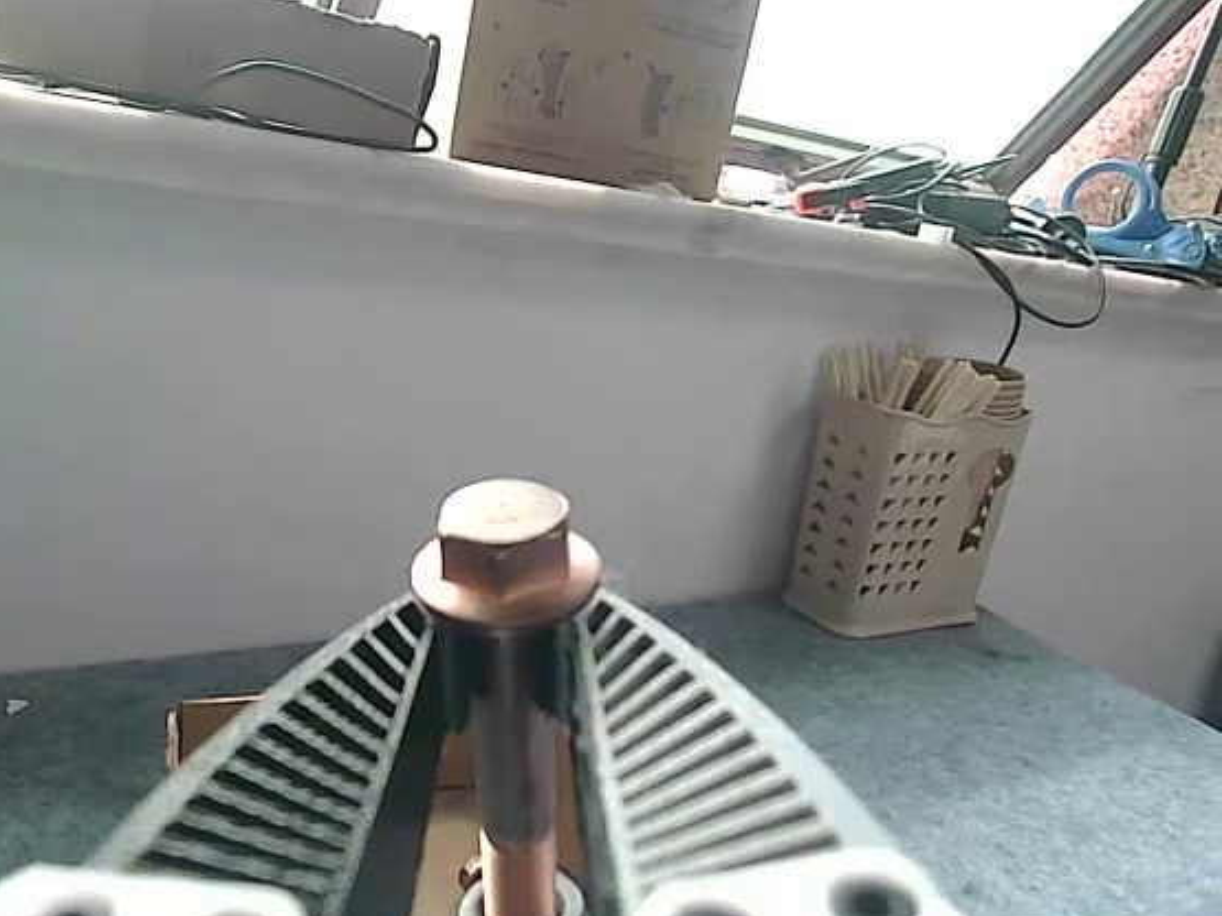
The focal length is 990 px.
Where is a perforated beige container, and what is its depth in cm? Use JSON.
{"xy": [906, 496], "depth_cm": 64.5}
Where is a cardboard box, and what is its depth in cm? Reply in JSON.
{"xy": [608, 29], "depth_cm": 54.1}
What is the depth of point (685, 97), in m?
0.571
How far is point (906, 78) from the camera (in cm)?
104.0
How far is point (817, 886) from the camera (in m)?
0.076
